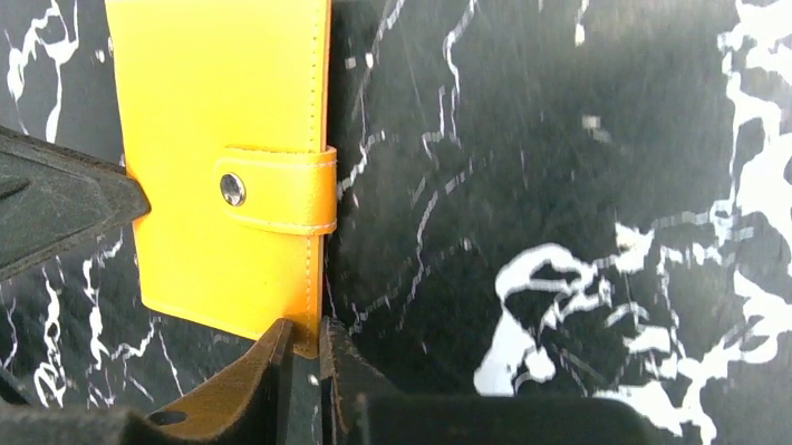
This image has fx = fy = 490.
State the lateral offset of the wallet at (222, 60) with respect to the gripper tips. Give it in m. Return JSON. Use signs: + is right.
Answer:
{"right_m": -0.020}
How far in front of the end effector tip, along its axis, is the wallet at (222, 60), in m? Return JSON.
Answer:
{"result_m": 0.043}
